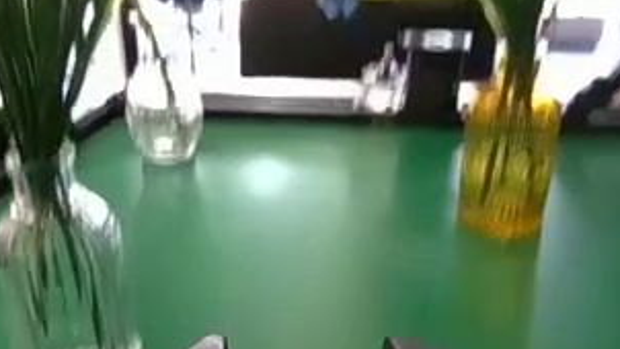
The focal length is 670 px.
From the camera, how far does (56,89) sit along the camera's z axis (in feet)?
0.86

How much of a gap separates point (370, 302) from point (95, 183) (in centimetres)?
30.4

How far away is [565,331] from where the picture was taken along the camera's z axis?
0.38m

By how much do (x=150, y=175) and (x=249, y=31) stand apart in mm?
1367

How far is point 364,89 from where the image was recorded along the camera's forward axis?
0.81 meters

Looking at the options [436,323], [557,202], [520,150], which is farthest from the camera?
[557,202]

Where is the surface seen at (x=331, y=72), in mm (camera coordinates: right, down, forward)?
(55, -279, 1920)

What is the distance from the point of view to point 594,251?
1.553 feet

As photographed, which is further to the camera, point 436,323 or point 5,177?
point 5,177

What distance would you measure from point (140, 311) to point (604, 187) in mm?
401

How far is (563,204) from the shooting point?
0.55 m

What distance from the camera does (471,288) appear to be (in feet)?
1.39

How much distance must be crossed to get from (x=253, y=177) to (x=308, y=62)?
4.430ft

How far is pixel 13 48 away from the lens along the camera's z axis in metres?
0.25

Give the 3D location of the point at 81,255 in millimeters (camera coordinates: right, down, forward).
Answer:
(-101, 35, 282)

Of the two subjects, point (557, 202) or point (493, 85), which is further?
point (557, 202)

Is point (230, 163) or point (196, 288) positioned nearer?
point (196, 288)

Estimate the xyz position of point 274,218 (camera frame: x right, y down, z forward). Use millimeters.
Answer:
(-29, 35, 523)

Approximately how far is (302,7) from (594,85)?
1.27m

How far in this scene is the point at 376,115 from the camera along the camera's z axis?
0.74 meters

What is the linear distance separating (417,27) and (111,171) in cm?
33.8

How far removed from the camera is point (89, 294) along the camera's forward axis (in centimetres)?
28.7

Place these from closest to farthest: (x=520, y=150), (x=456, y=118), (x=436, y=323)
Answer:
(x=436, y=323) < (x=520, y=150) < (x=456, y=118)
